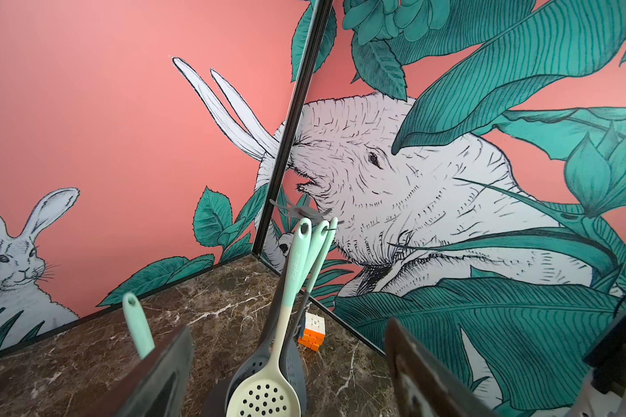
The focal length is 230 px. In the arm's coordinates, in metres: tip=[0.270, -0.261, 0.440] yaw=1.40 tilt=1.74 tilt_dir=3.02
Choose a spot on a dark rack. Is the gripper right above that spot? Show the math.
Dark rack: pixel (301, 211)
Spot straight below the gripper: below the picture
Gap right in the picture ≈ 0.024 m
Gap up in the picture ≈ 0.210 m
Picture right, in the arm's axes = (cos(yaw), sin(yaw)) = (cos(1.40), sin(1.40)) = (0.170, 0.985)
Picture up, in the arm's axes = (-sin(yaw), cos(yaw)) = (-0.985, 0.170)
Move = gap right · picture right + gap up · picture up = 0.024 · (0.170, 0.985) + 0.210 · (-0.985, 0.170) = (-0.203, 0.059) m
Goal = tip + move = (0.270, -0.261) + (-0.203, 0.059) = (0.067, -0.202) m
Length of the move = √((-0.203)² + 0.059²) = 0.211 m
Lined up (within 0.02 m)? 0.211 ≥ 0.02, so no
